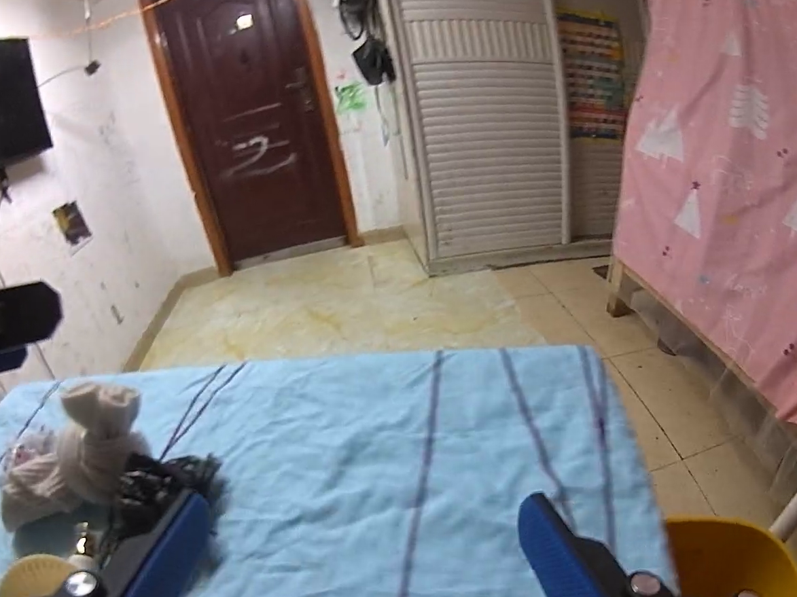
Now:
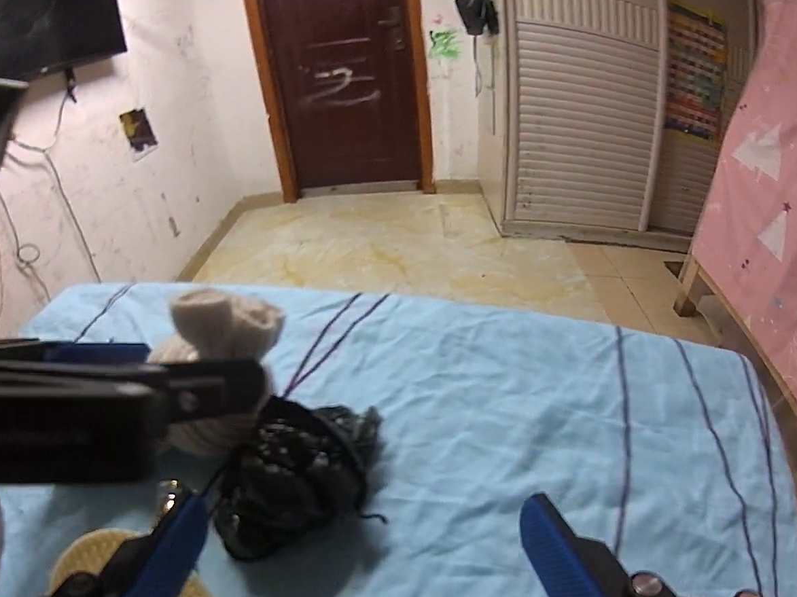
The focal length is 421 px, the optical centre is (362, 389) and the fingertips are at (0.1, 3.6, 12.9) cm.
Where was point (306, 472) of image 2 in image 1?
[154, 502]
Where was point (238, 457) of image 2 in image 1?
[112, 498]
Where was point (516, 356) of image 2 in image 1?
[335, 396]
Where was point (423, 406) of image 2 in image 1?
[258, 448]
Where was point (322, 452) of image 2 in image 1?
[164, 487]
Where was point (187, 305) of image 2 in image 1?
[66, 398]
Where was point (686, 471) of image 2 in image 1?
[492, 466]
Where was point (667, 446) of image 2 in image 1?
[473, 447]
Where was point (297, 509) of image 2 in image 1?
[148, 528]
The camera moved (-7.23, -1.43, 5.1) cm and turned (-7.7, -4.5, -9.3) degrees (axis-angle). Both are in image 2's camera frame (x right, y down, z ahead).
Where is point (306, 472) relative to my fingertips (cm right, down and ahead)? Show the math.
Same point in image 1: (154, 502)
Lens distortion: too large to triangulate
Depth ≈ 13.8 cm
Right of the camera = (x - centre x) * depth / focal length = (306 - 362) * 13.8 / 421 = -1.8 cm
Down from the camera = (y - centre y) * depth / focal length = (472 - 389) * 13.8 / 421 = 2.7 cm
Offset = (right, down, depth) - fingertips = (-1.8, 2.7, 13.8) - (0.1, 3.6, 12.9) = (-1.9, -0.9, 0.9) cm
Between the fingers? maybe
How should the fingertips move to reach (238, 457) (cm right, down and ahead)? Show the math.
Same point in image 1: (112, 498)
Lens distortion: too large to triangulate
Depth ≈ 14.3 cm
Right of the camera ≈ -4.4 cm
Down from the camera ≈ 2.4 cm
Offset = (right, down, depth) - fingertips = (-4.4, 2.4, 14.3) - (0.1, 3.6, 12.9) = (-4.5, -1.2, 1.4) cm
Between the fingers? no
